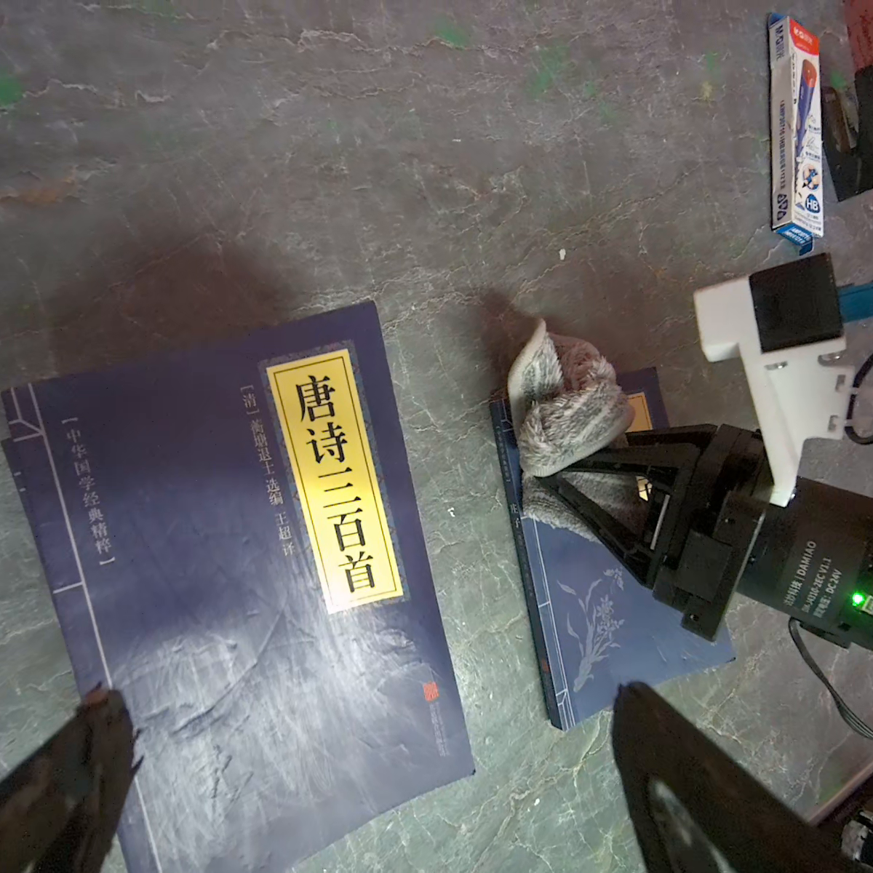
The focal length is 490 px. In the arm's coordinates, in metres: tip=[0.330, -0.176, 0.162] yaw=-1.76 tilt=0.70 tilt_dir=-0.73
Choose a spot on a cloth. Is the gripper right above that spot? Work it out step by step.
Cloth: at (569, 412)
Spot straight below the gripper: (270, 608)
Error right in the picture ≈ 0.149 m
Error up in the picture ≈ 0.076 m
Picture right, in the arm's axes = (cos(yaw), sin(yaw)) = (cos(-1.76), sin(-1.76)) = (-0.188, -0.982)
Picture up, in the arm's axes = (-sin(yaw), cos(yaw)) = (0.982, -0.188)
Move = error right · picture right + error up · picture up = 0.149 · (-0.188, -0.982) + 0.076 · (0.982, -0.188) = (0.047, -0.161) m
Target = tip + move = (0.330, -0.176) + (0.047, -0.161) = (0.377, -0.337) m
Distance to move = √(0.047² + (-0.161)²) = 0.168 m
Lined up (within 0.02 m)? 0.168 ≥ 0.02, so no
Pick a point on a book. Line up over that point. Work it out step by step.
Book: at (626, 628)
Spot straight below the gripper: (270, 608)
Error right in the picture ≈ 0.233 m
Error up in the picture ≈ -0.040 m
Picture right, in the arm's axes = (cos(yaw), sin(yaw)) = (cos(-1.76), sin(-1.76)) = (-0.188, -0.982)
Picture up, in the arm's axes = (-sin(yaw), cos(yaw)) = (0.982, -0.188)
Move = error right · picture right + error up · picture up = 0.233 · (-0.188, -0.982) + (-0.040) · (0.982, -0.188) = (-0.083, -0.221) m
Target = tip + move = (0.330, -0.176) + (-0.083, -0.221) = (0.247, -0.397) m
Distance to move = √((-0.083)² + (-0.221)²) = 0.236 m
Lined up before moving (within 0.02 m)? 0.236 ≥ 0.02, so no
